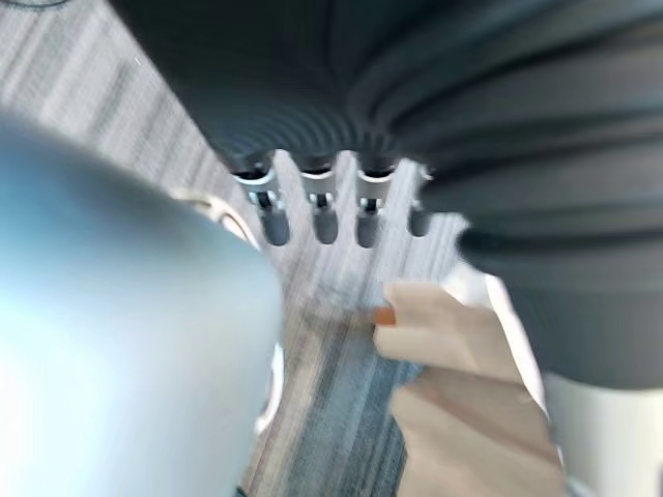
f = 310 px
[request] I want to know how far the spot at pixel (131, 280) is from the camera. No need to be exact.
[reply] About 9 cm.
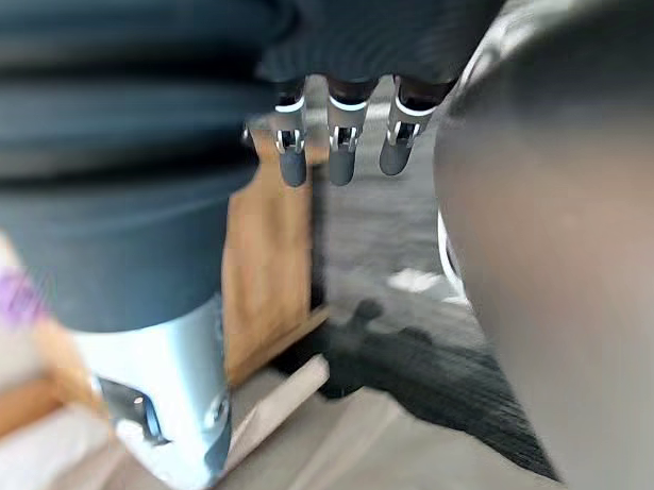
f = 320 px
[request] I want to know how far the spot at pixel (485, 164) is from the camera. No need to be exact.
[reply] About 9 cm.
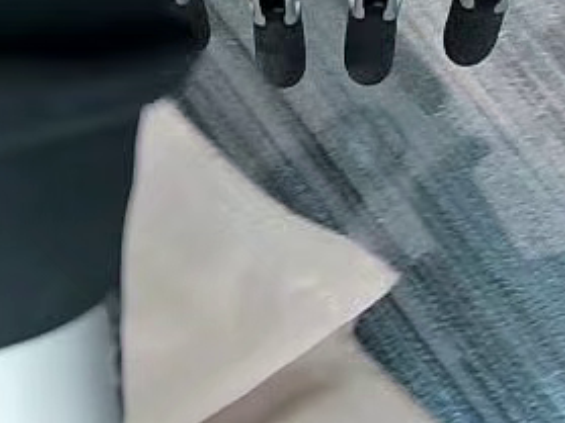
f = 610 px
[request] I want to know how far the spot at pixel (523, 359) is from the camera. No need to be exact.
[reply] About 56 cm.
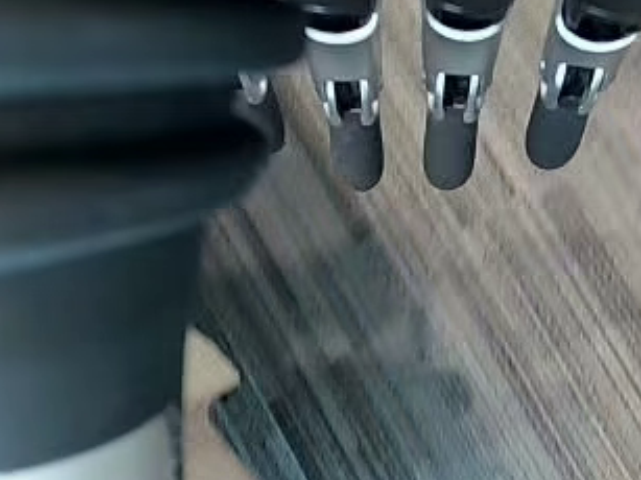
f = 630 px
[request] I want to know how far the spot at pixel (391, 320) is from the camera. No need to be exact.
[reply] About 69 cm.
